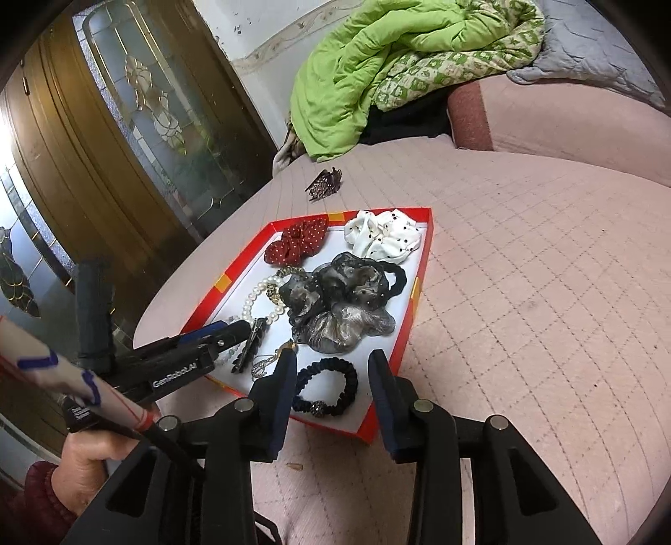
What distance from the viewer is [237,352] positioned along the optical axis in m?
0.260

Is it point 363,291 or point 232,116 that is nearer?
point 363,291

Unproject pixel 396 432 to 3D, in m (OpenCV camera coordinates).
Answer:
(0.020, 0.043, 0.069)

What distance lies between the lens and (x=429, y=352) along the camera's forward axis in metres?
0.190

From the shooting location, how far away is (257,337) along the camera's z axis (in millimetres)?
253

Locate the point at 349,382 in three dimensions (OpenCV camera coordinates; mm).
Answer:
(14, 70, 184)

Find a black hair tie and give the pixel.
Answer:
(329, 392)

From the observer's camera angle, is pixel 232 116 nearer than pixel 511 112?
No

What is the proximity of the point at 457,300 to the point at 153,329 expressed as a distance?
0.519 metres

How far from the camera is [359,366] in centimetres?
19.7

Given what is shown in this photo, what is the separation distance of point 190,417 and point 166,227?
828 mm

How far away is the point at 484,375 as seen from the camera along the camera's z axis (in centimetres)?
15.7

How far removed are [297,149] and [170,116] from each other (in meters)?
0.562

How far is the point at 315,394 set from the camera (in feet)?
0.635

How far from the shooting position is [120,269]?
0.693 m

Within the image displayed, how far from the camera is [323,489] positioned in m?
0.141

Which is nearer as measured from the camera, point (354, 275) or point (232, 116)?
point (354, 275)

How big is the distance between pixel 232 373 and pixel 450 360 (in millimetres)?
205
